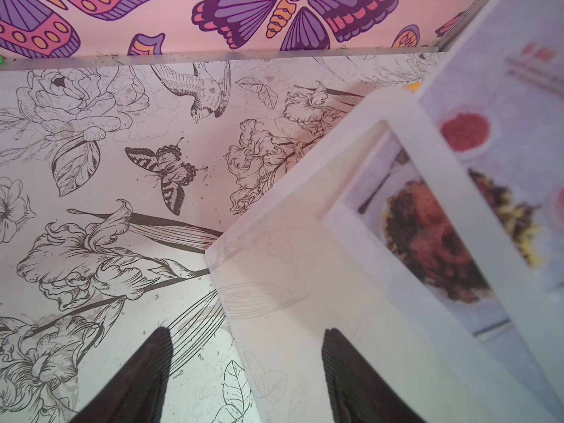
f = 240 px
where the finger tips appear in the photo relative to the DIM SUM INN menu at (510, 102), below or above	below
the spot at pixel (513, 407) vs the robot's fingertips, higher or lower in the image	lower
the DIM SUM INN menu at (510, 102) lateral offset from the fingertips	7 centimetres to the right
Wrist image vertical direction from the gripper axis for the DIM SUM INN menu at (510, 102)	up
